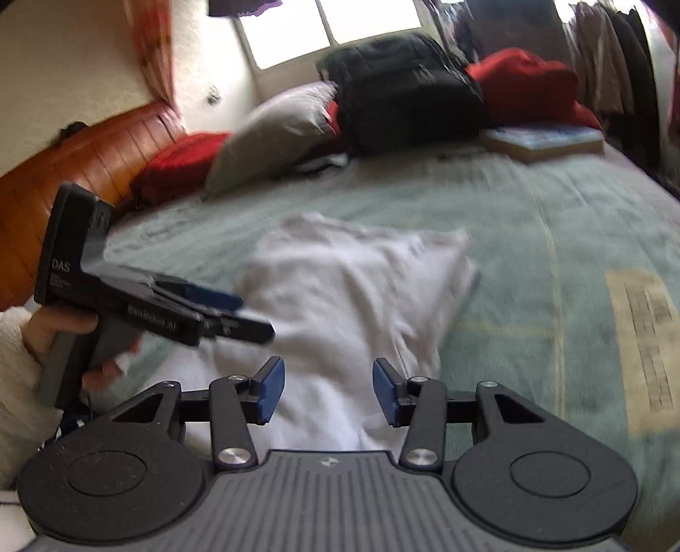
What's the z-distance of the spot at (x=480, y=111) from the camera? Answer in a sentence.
The depth at the spot at (x=480, y=111) is 55.4 centimeters.
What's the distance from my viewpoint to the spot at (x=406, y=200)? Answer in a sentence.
The spot at (x=406, y=200) lies at roughly 42.1 centimeters from the camera.
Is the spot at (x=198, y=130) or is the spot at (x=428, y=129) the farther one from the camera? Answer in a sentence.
In this photo, of the spot at (x=198, y=130) and the spot at (x=428, y=129), the more distant one is the spot at (x=198, y=130).
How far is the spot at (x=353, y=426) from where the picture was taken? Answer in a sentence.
The distance between the lens and the spot at (x=353, y=426) is 17.4 centimeters.
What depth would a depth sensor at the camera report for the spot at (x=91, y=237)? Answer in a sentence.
The depth of the spot at (x=91, y=237) is 16.2 centimeters.
